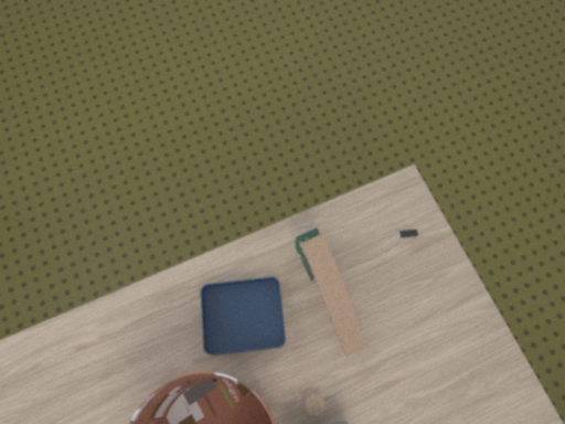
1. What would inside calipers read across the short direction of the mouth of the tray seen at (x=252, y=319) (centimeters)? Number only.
12.8
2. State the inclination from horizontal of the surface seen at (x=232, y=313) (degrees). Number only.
0
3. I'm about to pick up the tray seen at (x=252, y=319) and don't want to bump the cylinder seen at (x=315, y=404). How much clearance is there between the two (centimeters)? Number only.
9.9
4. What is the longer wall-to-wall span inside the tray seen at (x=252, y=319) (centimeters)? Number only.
14.9
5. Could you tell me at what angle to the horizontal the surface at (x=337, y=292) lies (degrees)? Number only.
28
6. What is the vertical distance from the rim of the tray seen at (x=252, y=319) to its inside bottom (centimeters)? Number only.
2.3
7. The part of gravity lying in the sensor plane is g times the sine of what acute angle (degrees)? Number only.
18
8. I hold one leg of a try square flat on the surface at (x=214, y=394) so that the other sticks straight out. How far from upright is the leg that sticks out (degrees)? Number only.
0
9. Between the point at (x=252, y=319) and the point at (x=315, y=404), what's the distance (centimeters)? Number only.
19.2
